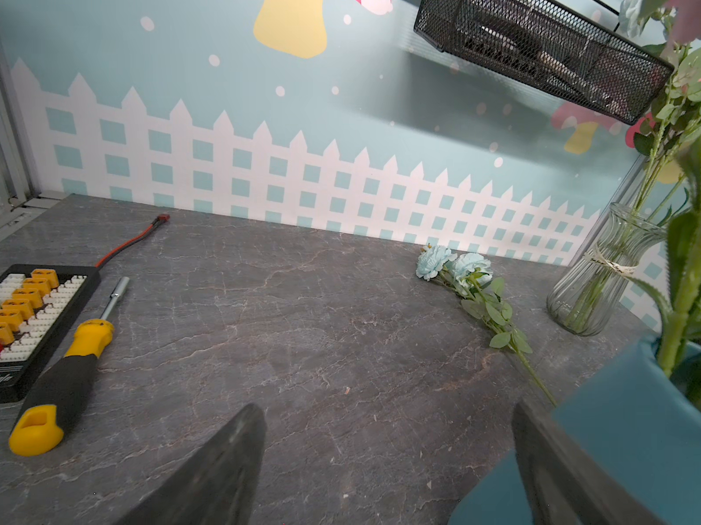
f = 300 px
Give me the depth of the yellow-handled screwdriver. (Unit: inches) 8.3
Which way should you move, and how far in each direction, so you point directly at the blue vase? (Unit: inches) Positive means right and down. +4.2, +1.1
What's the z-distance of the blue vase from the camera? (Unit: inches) 4.3
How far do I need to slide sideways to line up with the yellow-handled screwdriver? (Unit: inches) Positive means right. -9.3
